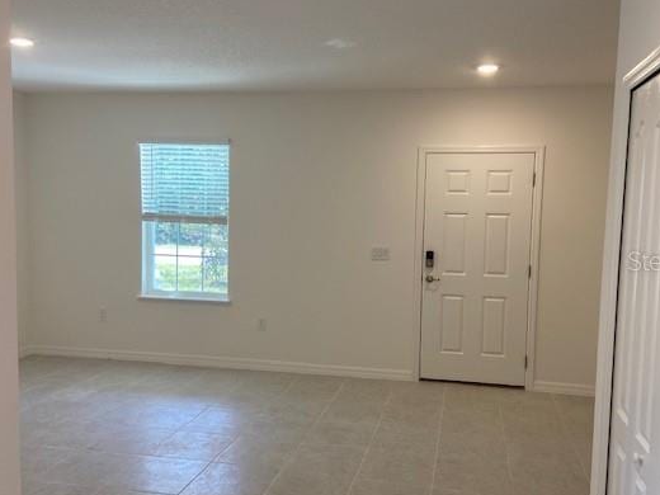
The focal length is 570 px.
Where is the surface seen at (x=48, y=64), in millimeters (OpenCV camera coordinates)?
(-2047, -1335, 4199)

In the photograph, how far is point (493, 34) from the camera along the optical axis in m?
3.19

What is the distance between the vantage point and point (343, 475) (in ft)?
10.5

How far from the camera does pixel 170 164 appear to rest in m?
5.36

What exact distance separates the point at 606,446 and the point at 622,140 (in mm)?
1172

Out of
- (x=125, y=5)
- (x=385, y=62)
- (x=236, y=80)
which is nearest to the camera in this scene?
(x=125, y=5)

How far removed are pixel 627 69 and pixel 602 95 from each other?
105 inches

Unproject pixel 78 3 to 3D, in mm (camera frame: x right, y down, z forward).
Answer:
(-1239, -1202, 2841)

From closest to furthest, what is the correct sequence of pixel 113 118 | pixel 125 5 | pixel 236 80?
pixel 125 5 → pixel 236 80 → pixel 113 118

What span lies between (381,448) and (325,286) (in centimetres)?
182

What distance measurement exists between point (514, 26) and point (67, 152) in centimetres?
427

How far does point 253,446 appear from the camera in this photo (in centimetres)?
357

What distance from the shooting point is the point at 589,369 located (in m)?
4.64

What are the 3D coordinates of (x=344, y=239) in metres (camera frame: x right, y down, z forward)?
(0.13, -0.07, 5.01)

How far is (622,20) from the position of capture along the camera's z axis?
2185 millimetres

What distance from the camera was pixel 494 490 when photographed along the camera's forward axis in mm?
3031

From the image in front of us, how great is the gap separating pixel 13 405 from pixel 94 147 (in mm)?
4285

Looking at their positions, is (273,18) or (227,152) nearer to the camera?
(273,18)

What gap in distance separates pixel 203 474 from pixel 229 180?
109 inches

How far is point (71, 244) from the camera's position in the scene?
5539 mm

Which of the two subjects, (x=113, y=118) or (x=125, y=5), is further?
(x=113, y=118)

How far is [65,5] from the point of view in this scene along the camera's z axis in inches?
114

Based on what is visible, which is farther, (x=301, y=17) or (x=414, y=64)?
(x=414, y=64)
